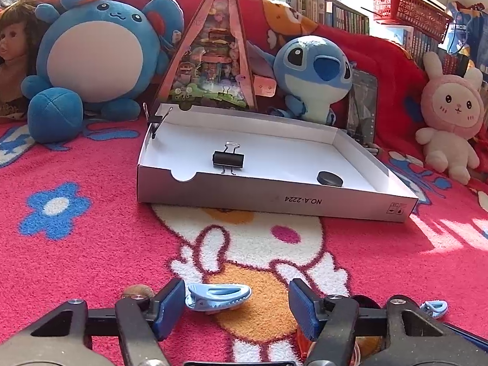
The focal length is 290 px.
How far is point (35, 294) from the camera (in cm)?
14.1
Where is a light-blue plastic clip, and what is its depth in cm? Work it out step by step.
Position in the image: (217, 297)
Opposite edges: (218, 283), (218, 311)
Size in pixels = 311 - 283 = 28 px
True size ~ 1.6 cm
Depth = focal length * true size / size in pixels = 290 * 1.6 / 28 = 16.6 cm
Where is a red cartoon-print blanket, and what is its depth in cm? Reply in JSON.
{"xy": [434, 272], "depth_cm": 23.8}
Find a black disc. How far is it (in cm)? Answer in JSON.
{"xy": [330, 178], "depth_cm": 34.4}
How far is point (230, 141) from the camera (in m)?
0.39
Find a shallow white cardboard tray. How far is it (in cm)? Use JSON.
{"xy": [272, 202], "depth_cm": 25.6}
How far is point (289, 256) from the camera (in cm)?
22.0
